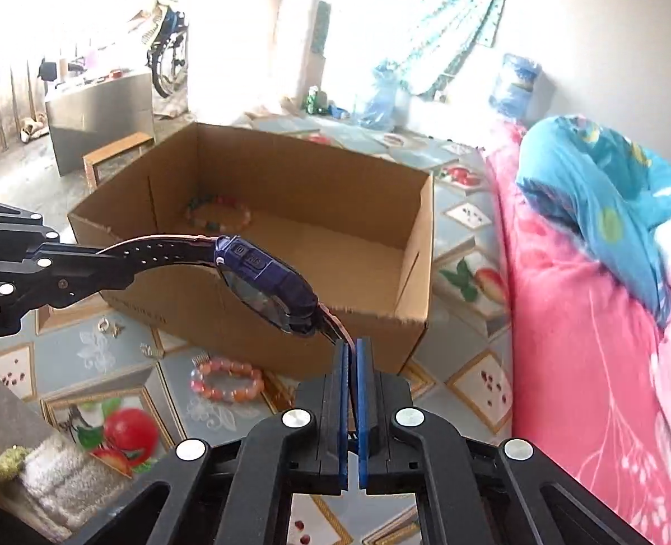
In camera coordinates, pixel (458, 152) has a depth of 69.1 centimeters.
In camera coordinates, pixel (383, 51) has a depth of 179.6 centimeters.
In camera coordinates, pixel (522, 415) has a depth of 26.6 centimeters.
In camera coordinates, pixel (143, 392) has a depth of 24.9 centimeters.
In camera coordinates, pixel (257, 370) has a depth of 28.0 centimeters.
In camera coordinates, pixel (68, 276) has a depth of 12.2 centimeters.
